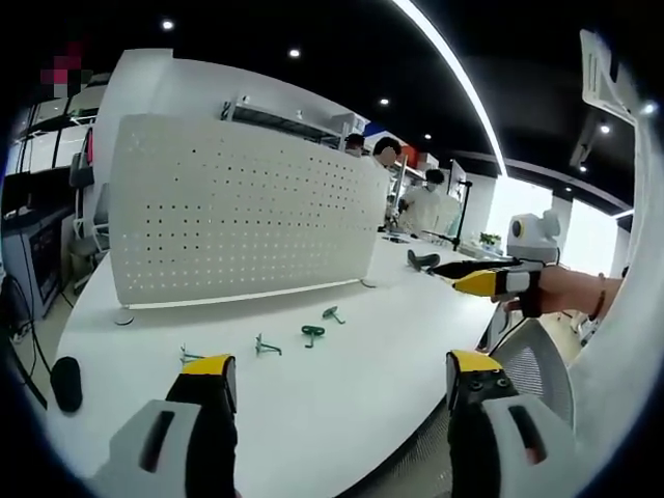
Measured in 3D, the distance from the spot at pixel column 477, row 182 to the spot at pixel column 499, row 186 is sixty-four centimetres.
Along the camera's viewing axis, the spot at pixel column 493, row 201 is four hundred forty-five centimetres out.
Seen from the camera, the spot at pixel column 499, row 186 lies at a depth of four hundred thirty-one centimetres.
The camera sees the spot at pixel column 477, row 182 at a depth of four hundred seventy-five centimetres.
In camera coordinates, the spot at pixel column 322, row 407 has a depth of twenty-four centimetres.
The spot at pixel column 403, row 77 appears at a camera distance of two hundred twenty-eight centimetres.
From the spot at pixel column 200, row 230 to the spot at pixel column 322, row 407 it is thirty-seven centimetres.
